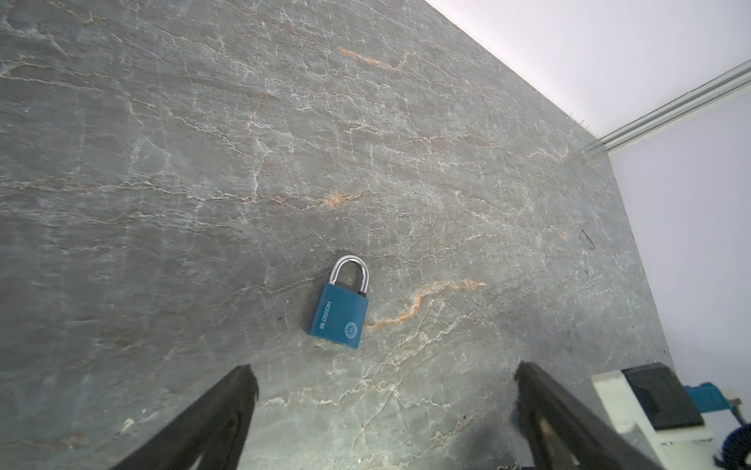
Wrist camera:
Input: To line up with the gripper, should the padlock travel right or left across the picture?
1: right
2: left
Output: 1
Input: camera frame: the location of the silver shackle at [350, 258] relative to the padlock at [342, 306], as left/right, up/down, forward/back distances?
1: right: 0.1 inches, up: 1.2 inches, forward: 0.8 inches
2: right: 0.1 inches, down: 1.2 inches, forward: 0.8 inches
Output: 1
